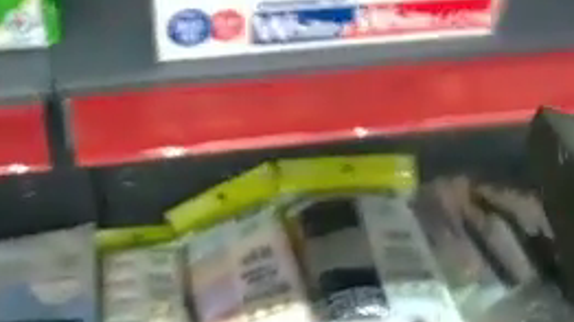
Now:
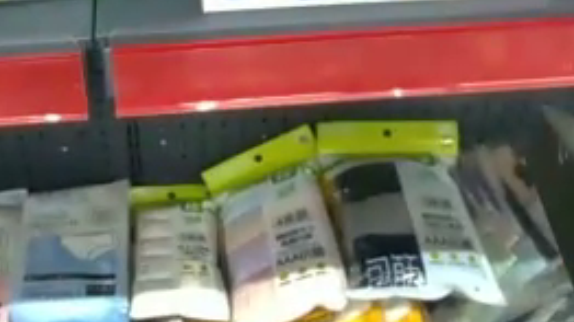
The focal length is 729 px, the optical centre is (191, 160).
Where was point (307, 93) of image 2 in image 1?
[269, 135]
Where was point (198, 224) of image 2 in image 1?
[165, 265]
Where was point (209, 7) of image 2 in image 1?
[164, 56]
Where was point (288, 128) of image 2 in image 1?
[249, 166]
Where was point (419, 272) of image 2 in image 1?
[383, 304]
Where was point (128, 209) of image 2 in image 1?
[94, 252]
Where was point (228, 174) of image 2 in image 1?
[193, 213]
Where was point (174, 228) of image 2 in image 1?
[140, 270]
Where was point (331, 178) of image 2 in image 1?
[294, 215]
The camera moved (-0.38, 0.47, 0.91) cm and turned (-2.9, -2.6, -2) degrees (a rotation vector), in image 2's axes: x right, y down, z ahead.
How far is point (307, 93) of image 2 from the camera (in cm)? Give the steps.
Same point in image 1: (269, 135)
Lens distortion: small
Corrected for the turn = (269, 135) rotated by (2.9, 2.6, 2) degrees = (304, 101)
Shift in y = 101 - 93 = 8 px, too small to triangulate
Estimated depth ≈ 39.6 cm
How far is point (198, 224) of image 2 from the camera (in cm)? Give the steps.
Same point in image 1: (165, 265)
Lens distortion: small
Corrected for the turn = (165, 265) rotated by (2.9, 2.6, 2) degrees = (195, 227)
Shift in x = 195 - 198 = -3 px, too small to triangulate
Estimated depth ≈ 77.8 cm
